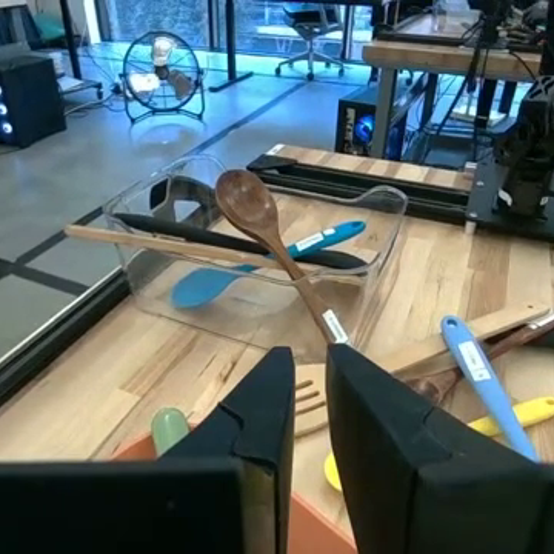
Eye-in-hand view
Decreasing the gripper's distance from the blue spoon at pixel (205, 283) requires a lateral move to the left.
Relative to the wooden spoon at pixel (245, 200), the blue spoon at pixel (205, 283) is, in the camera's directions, 0.040 m left, 0.077 m down and 0.027 m forward.
